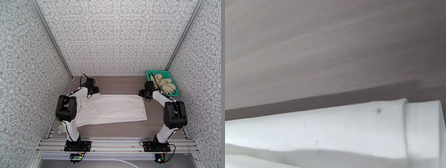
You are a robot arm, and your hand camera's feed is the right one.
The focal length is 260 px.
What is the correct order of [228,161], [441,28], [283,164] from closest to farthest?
1. [441,28]
2. [283,164]
3. [228,161]

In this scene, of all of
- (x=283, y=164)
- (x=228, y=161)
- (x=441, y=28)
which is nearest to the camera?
(x=441, y=28)

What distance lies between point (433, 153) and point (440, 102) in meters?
0.031

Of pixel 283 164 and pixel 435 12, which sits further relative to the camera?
pixel 283 164

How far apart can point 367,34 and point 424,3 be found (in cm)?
4.1

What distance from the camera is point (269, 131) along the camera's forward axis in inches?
7.63

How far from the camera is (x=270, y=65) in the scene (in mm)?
193

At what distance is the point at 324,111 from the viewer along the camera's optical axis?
0.172 meters

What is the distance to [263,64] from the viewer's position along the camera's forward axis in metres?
0.197

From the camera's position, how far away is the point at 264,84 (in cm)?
19.6

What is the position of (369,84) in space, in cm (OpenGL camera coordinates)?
(2.1, -0.1, -15.8)

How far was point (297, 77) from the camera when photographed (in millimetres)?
182

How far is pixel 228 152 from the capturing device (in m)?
0.219

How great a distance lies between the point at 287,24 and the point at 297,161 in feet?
0.331

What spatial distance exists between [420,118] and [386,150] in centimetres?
2.9

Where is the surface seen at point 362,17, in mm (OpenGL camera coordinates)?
(17, 43, -160)

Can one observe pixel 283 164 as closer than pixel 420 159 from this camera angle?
No

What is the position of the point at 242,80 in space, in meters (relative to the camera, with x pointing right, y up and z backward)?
(-0.081, 0.002, -0.208)

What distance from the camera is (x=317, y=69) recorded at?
17.5cm

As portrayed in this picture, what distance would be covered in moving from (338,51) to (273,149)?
0.092 m

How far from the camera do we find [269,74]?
194mm

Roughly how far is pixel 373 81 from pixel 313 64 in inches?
1.76

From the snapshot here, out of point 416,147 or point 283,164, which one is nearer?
point 416,147
